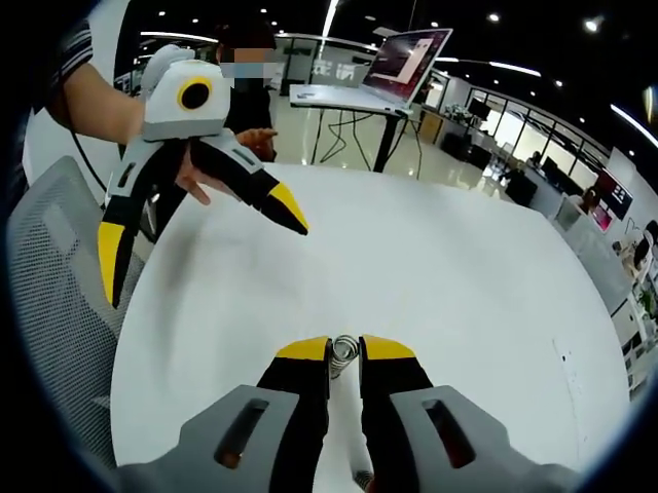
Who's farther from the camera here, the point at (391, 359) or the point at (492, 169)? point at (492, 169)
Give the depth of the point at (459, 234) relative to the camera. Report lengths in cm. 34.6
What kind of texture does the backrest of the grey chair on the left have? A woven mesh texture
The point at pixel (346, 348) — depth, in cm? 11.9
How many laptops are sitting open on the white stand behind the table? There is one open laptop on the stand.
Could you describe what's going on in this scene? A gripper with yellow-tipped fingers holds a small, shiny metallic object over a white table, while a person nearby has a second, similar gripper at their arm. Behind them is a bright open office with a laptop on a white stand, desks and ceiling lights.
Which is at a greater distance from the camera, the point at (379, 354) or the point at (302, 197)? point at (302, 197)
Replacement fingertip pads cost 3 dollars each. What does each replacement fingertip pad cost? 3 dollars
